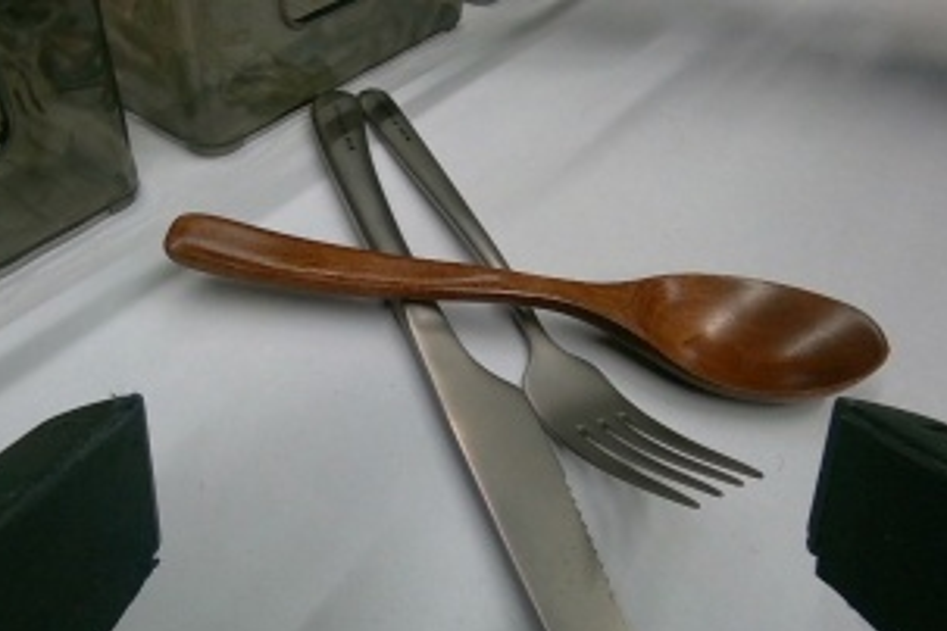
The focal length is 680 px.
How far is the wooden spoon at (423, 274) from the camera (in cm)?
17.0
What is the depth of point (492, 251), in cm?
19.9
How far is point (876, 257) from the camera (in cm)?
22.2
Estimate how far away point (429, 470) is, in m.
0.154
